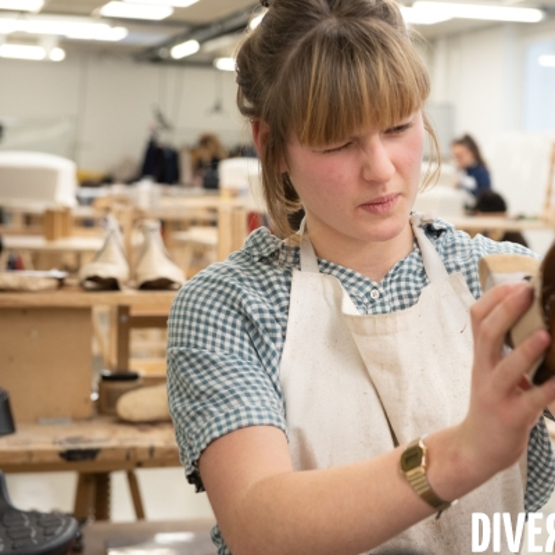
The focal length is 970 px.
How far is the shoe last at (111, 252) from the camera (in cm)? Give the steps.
Edge pixels: (115, 218), (81, 286)
Actual size ≈ 21.0 cm
Size in pixels = √((115 − 81)² + (286 − 218)²) = 76 px
Depth = focal length × actual size / size in pixels = 970 × 21.0 / 76 = 268.0 cm
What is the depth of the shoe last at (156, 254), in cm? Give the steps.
Edge pixels: (157, 220), (157, 289)
Actual size ≈ 19.8 cm
Size in pixels = 289 − 220 = 69 px
Depth = focal length × actual size / size in pixels = 970 × 19.8 / 69 = 278.3 cm
